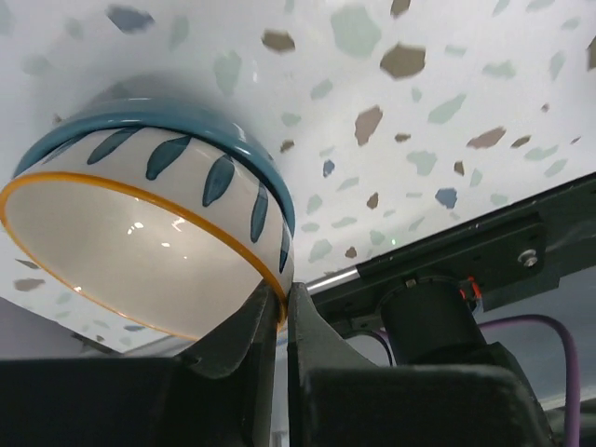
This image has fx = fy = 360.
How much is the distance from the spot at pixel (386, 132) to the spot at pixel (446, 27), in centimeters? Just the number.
5.4
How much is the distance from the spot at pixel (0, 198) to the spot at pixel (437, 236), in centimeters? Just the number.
24.0
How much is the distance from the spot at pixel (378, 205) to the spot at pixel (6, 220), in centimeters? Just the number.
18.2
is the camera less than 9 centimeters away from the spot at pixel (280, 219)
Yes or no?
No
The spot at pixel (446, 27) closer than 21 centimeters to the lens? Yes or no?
Yes
